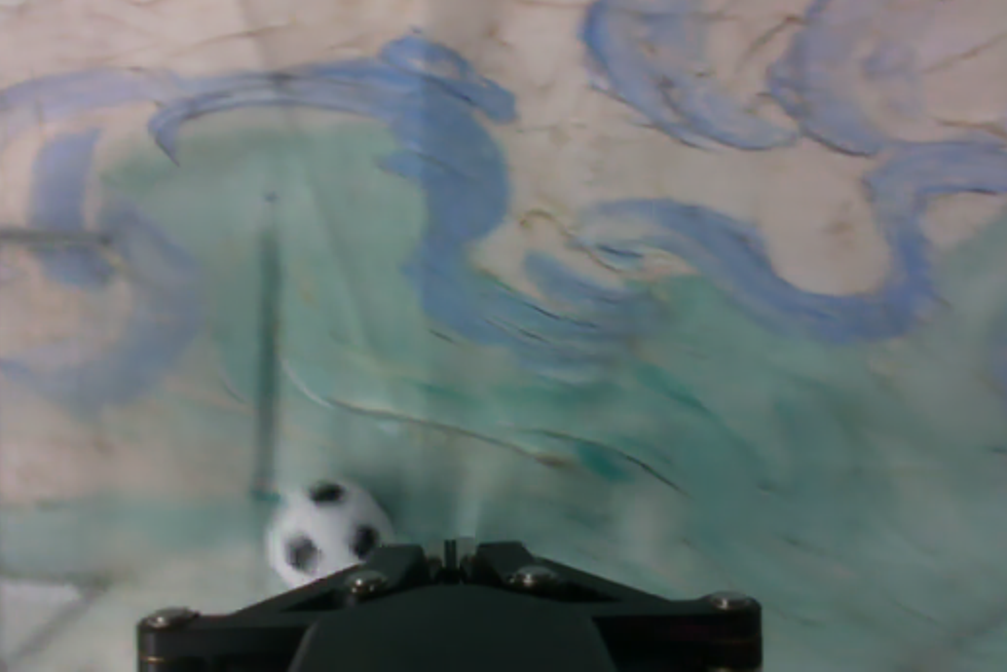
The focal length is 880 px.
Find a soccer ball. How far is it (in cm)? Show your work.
Location: (332, 524)
Endpoints: (268, 548), (378, 507)
Span in the image = sqrt((378 - 268)**2 + (548 - 507)**2) = 117 px
Real span ~ 3.4 cm
Distance from the camera = focal length * real span / span in the image = 880 * 3.4 / 117 = 25.6 cm
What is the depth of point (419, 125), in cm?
26.8
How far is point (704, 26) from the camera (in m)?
0.263
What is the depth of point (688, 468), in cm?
26.9
